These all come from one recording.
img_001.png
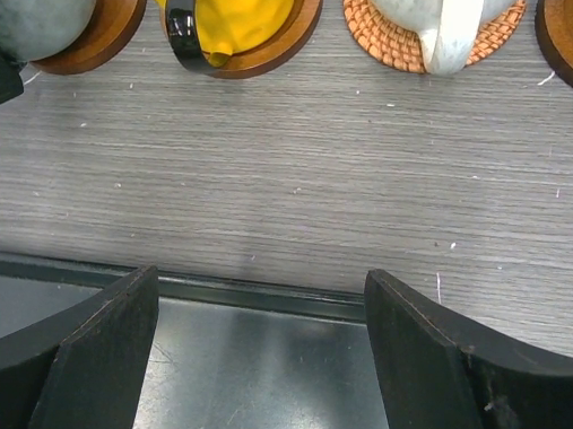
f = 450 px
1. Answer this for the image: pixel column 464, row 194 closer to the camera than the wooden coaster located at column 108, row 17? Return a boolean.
true
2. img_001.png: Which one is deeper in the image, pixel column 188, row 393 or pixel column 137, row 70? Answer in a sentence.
Of pixel column 137, row 70 and pixel column 188, row 393, the more remote from the camera is pixel column 137, row 70.
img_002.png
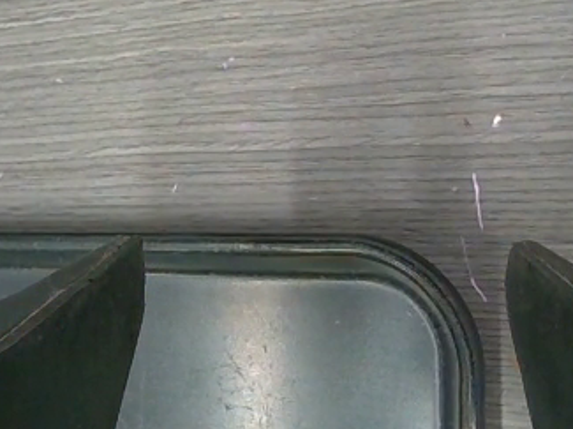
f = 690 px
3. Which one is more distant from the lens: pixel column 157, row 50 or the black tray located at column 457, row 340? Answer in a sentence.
Given pixel column 157, row 50 and the black tray located at column 457, row 340, the farther one from the lens is pixel column 157, row 50.
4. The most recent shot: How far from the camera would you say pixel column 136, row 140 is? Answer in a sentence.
From the lens, pixel column 136, row 140 is about 10.0 inches away.
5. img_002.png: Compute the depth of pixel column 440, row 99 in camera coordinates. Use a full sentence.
The camera's distance to pixel column 440, row 99 comes out to 8.3 inches.
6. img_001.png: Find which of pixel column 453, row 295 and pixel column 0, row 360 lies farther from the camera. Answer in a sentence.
Between pixel column 0, row 360 and pixel column 453, row 295, the one that lies farther from the camera is pixel column 453, row 295.
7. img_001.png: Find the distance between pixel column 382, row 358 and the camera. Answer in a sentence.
The z-distance from the camera to pixel column 382, row 358 is 5.1 inches.
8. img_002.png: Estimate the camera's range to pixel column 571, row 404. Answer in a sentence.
Seen from the camera, pixel column 571, row 404 lies at a depth of 4.3 inches.
